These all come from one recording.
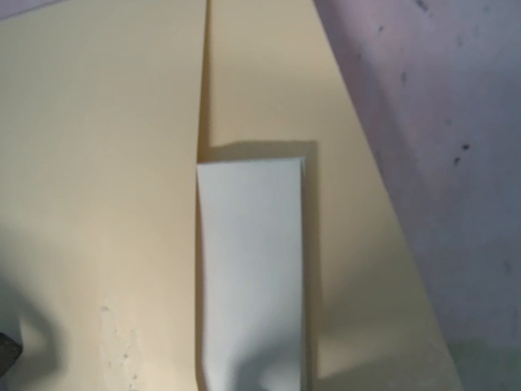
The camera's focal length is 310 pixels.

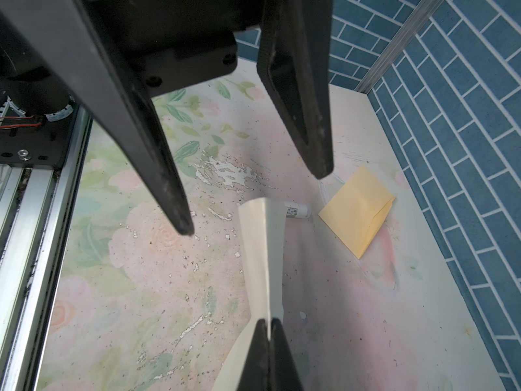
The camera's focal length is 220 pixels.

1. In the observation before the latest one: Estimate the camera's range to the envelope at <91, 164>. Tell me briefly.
102mm or so.
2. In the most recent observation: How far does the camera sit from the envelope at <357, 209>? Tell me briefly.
Depth: 474mm.
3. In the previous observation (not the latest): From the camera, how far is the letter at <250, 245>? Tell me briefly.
Around 91mm.
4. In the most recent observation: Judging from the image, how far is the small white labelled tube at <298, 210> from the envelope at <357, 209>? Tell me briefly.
It's about 167mm.
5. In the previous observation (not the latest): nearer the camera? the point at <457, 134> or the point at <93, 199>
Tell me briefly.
The point at <457, 134>.
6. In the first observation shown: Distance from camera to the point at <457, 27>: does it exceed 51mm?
Yes.
